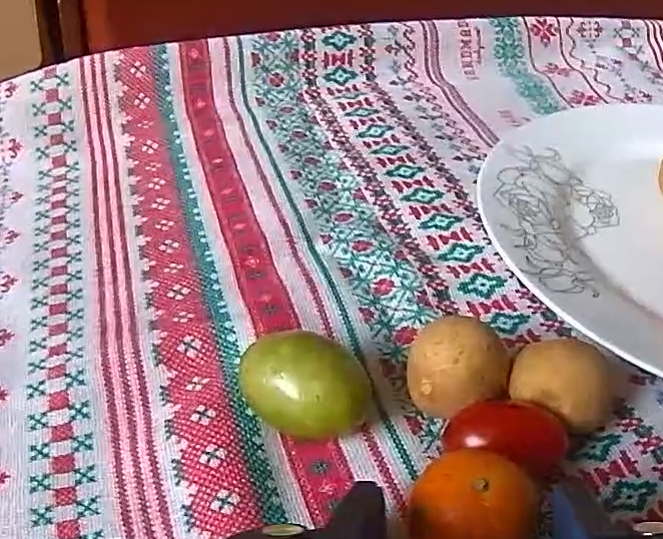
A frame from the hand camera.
Which is nearer to the camera, would you say: the orange located at column 473, row 512 or point column 317, row 292?
The orange located at column 473, row 512

Which is nearer to the camera, would you say: point column 582, row 276 or point column 129, row 179?
Point column 582, row 276

Which is nearer to the camera, would you say: point column 376, row 102 or point column 157, row 410?
Point column 157, row 410

how far away is the orange located at column 473, row 512 from point column 157, row 410
Roughly is fine.
10 cm

If you measured straight from point column 129, row 179 to point column 317, row 292 with a ruler, what would you get? Roughly is fine.
11 cm

How long would a straight line from point column 420, row 304 to point column 582, row 276 be? Roughly is fine.
5 cm

